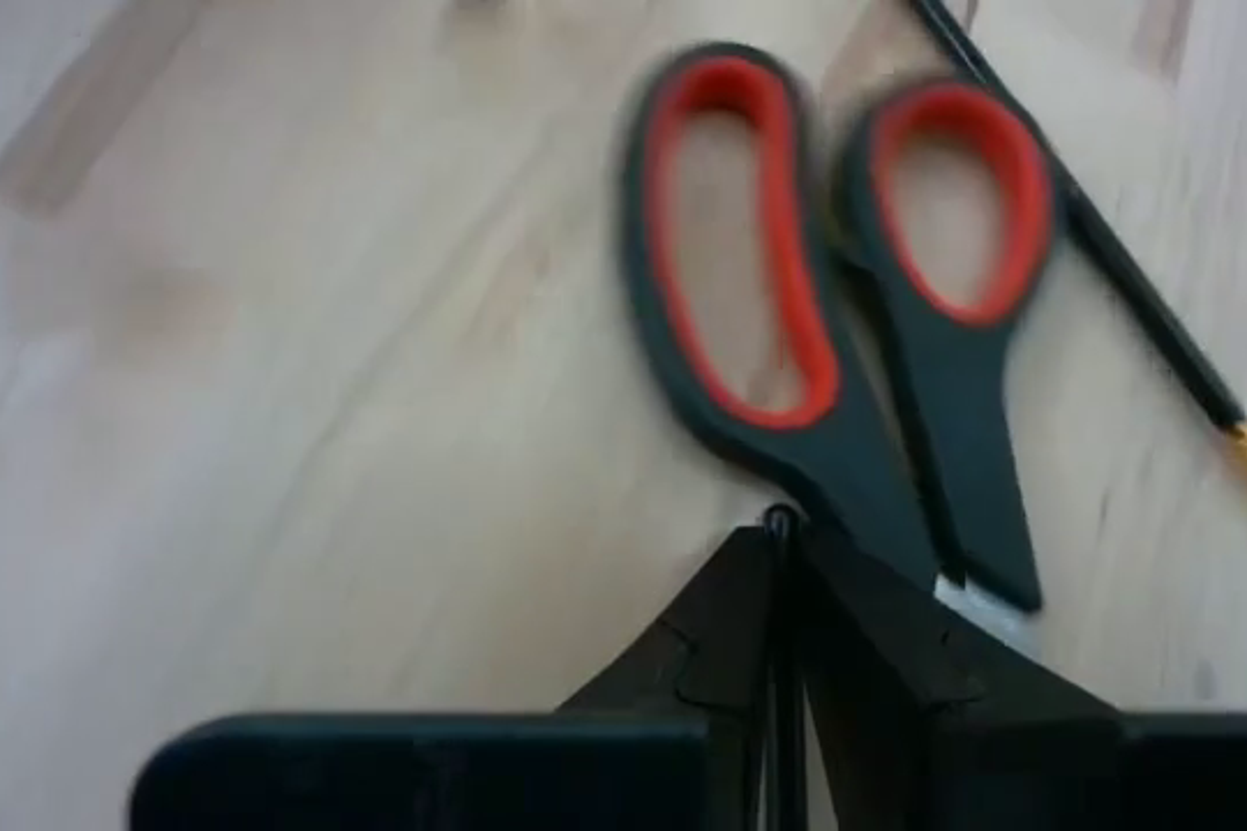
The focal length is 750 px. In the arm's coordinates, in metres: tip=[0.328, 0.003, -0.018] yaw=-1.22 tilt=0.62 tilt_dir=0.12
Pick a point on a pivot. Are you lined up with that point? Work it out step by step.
Pivot: at (783, 529)
Spot straight below the gripper: (784, 554)
Gap right in the image ~ -0.001 m
Gap up in the image ~ 0.004 m
Image right, in the arm's axes = (cos(yaw), sin(yaw)) = (cos(-1.22), sin(-1.22)) = (0.344, -0.939)
Image up, in the arm's axes = (-sin(yaw), cos(yaw)) = (0.939, 0.344)
Move = gap right * image right + gap up * image up = -0.001 * (0.344, -0.939) + 0.004 * (0.939, 0.344) = (0.003, 0.002) m
Target = tip + move = (0.328, 0.003) + (0.003, 0.002) = (0.331, 0.005) m
Length of the move = sqrt(0.003**2 + 0.002**2) = 0.004 m
Lined up (within 0.02 m)? 0.004 < 0.02, so yes
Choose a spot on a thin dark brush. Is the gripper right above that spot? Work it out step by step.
Thin dark brush: at (1125, 275)
Spot straight below the gripper: (784, 554)
Gap right in the image ~ 0.060 m
Gap up in the image ~ 0.047 m
Image right, in the arm's axes = (cos(yaw), sin(yaw)) = (cos(-1.22), sin(-1.22)) = (0.344, -0.939)
Image up, in the arm's axes = (-sin(yaw), cos(yaw)) = (0.939, 0.344)
Move = gap right * image right + gap up * image up = 0.060 * (0.344, -0.939) + 0.047 * (0.939, 0.344) = (0.065, -0.040) m
Target = tip + move = (0.328, 0.003) + (0.065, -0.040) = (0.393, -0.037) m
Length of the move = sqrt(0.065**2 + (-0.040)**2) = 0.076 m
Lined up (within 0.02 m)? 0.076 >= 0.02, so no
